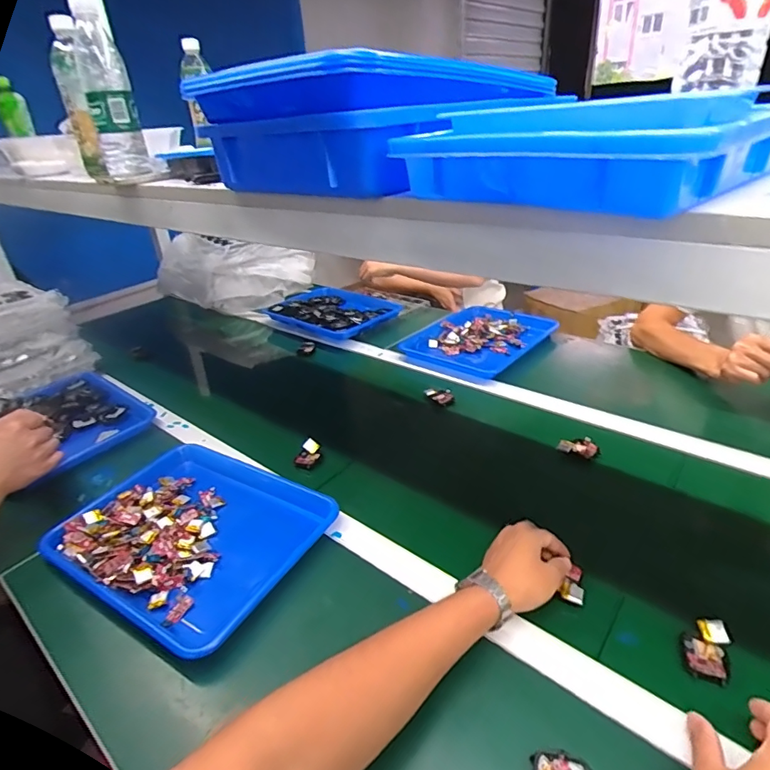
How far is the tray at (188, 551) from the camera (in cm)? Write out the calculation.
Edge pixels: (276, 474), (135, 627)
Real size ≈ 28.1 cm
Apparent size = √((276 - 135)² + (627 - 474)²) = 208 px
Focal length ≈ 480 px
Depth = focal length × real size / apparent size = 480 × 28.1 / 208 = 64.8 cm
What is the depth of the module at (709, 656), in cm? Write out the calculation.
Edge pixels: (706, 618), (706, 680)
Real size ≈ 6.1 cm
Apparent size = 680 - 618 = 62 px
Depth = focal length × real size / apparent size = 480 × 6.1 / 62 = 47.2 cm
